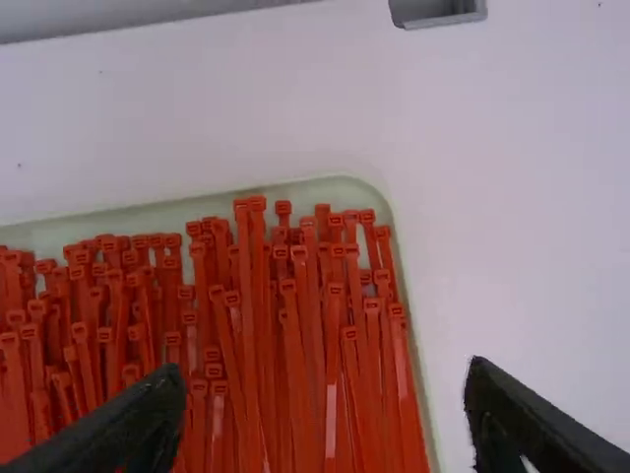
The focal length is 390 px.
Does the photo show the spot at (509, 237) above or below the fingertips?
above
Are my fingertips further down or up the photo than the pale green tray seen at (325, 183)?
down
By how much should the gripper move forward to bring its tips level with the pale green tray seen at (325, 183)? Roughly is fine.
6 in
